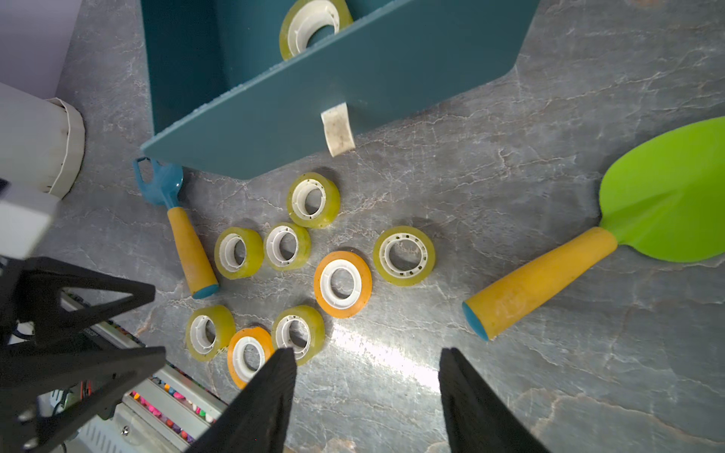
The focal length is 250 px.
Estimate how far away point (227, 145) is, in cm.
13.8
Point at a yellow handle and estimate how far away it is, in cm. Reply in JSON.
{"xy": [509, 299], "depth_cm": 15.7}
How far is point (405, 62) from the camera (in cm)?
11.1
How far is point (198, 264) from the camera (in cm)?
26.8
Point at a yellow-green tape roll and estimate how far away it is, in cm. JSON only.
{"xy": [310, 183], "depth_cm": 23.8}
